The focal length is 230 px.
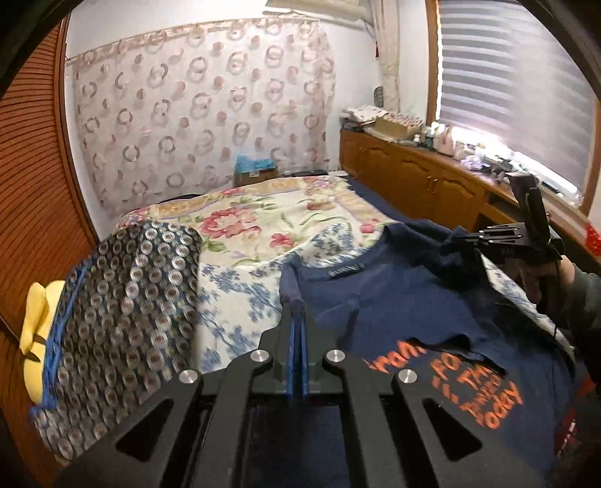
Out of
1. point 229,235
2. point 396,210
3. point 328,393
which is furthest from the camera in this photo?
point 396,210

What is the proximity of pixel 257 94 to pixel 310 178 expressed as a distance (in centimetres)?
91.9

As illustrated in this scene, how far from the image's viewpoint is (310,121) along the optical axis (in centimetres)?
184.3

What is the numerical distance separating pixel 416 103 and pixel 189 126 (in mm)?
1923

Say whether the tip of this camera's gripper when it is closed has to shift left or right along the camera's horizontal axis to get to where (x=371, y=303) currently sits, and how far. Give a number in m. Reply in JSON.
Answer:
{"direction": "right", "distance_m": 0.099}

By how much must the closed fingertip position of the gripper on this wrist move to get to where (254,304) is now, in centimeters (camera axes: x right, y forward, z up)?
(-6.0, 17.7, -4.0)

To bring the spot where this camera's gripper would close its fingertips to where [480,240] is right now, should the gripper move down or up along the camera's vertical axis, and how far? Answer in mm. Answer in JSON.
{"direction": "up", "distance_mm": 48}

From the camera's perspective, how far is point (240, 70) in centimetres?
139.2

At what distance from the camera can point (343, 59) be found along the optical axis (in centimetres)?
158.6

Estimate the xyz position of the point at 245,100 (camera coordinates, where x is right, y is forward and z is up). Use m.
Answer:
(-0.435, 1.563, 1.222)

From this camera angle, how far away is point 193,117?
146.9cm

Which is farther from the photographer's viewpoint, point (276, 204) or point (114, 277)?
point (276, 204)

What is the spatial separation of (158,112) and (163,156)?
1.260ft

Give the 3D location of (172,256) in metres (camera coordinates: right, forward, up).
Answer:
(-0.145, 0.239, -0.008)

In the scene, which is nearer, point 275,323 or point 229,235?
point 275,323

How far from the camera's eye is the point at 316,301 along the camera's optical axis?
0.297 m

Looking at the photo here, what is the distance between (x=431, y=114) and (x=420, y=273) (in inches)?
73.46

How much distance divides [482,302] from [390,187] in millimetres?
1586

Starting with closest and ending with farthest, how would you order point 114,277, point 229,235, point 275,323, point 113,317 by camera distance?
point 113,317 < point 114,277 < point 275,323 < point 229,235

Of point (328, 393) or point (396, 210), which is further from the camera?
point (396, 210)

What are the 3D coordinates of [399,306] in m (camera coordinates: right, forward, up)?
(0.138, 0.287, -0.078)

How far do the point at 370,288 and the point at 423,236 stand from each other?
13.2cm

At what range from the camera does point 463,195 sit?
1.094m

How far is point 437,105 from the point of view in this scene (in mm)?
1392

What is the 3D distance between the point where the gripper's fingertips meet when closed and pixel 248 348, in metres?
0.159

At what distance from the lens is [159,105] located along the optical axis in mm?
1278

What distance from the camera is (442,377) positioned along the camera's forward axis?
0.200 m
